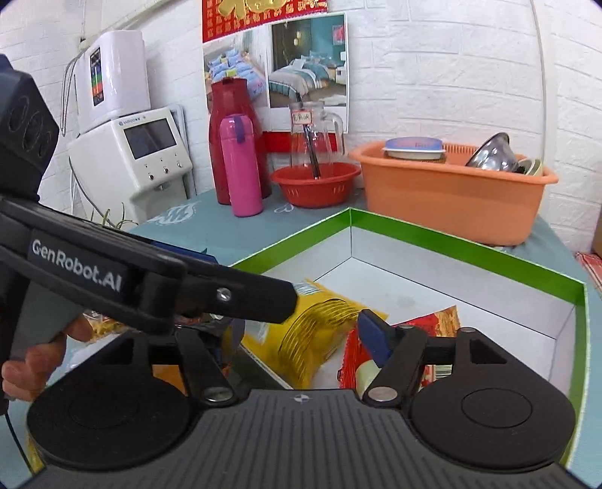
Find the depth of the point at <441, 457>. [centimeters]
3.5 cm
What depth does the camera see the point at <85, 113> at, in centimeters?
62.2 cm
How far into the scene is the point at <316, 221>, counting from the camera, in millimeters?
492 mm
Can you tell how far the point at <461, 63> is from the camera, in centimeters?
42.1 cm
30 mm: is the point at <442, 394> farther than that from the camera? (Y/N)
Y
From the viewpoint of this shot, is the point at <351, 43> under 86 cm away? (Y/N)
Y
